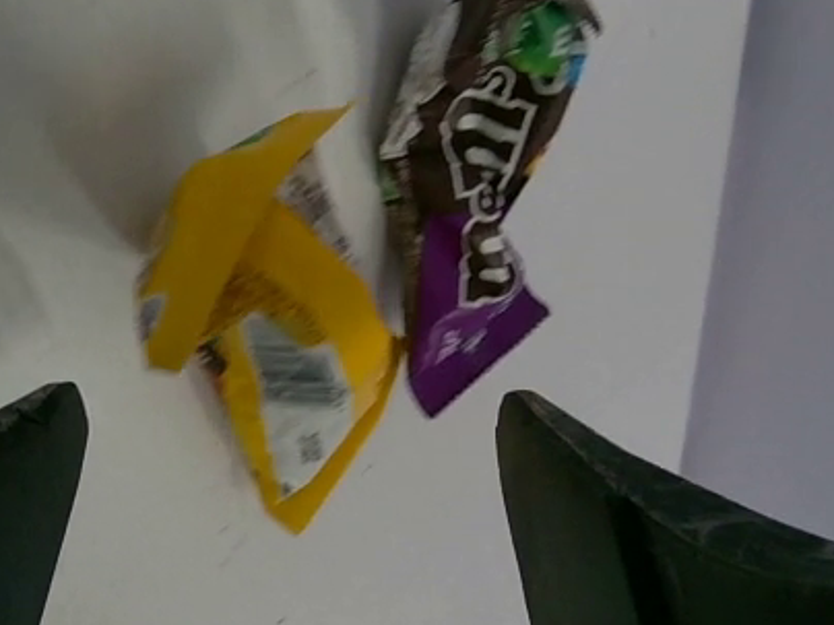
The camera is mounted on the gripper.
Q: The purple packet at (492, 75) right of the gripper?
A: yes
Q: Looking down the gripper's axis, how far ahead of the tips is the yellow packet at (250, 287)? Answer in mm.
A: 14 mm
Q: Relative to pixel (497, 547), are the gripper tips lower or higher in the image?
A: higher
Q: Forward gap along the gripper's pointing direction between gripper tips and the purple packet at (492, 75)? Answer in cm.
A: 9.2 cm
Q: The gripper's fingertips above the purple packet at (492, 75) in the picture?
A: no
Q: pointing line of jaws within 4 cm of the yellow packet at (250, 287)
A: yes
